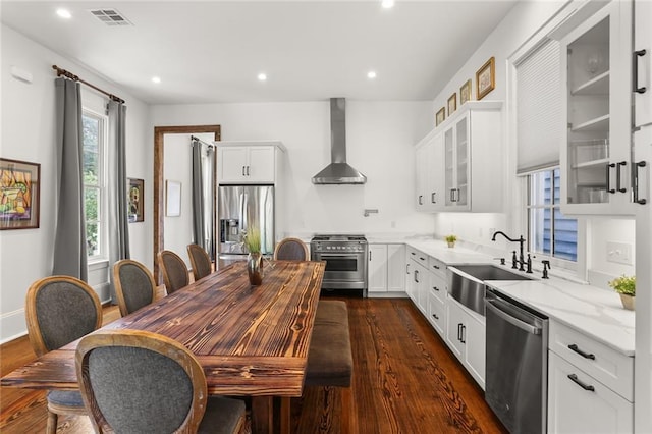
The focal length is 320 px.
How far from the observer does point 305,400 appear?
2227 millimetres

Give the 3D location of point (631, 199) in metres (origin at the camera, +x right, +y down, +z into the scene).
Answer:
(1.17, -0.07, 1.24)

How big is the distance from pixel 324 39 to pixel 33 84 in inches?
124

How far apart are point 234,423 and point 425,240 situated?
168 inches

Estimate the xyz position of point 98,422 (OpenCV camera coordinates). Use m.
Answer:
(-0.70, 0.63, 0.99)

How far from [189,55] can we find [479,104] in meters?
3.20

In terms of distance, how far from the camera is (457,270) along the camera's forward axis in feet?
8.58

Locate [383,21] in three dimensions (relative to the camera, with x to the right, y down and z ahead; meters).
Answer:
(0.54, -1.85, 3.04)

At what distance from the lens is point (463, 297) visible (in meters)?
2.49

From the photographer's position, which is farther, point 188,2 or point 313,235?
point 313,235

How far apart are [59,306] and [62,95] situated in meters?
3.33

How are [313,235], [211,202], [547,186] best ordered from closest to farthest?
[547,186], [313,235], [211,202]

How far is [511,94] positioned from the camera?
9.48 ft

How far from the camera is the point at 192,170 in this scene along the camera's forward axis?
719 cm

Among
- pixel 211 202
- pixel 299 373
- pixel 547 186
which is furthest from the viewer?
pixel 211 202

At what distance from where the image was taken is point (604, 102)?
56.9 inches

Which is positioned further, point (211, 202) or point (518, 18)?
point (211, 202)

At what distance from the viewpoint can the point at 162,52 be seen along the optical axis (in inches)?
143

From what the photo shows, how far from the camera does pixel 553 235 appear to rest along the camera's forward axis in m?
2.49

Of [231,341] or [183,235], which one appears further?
[183,235]

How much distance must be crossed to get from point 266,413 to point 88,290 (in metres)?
1.11

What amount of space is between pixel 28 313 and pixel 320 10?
2.96 m

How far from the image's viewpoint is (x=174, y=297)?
6.15ft
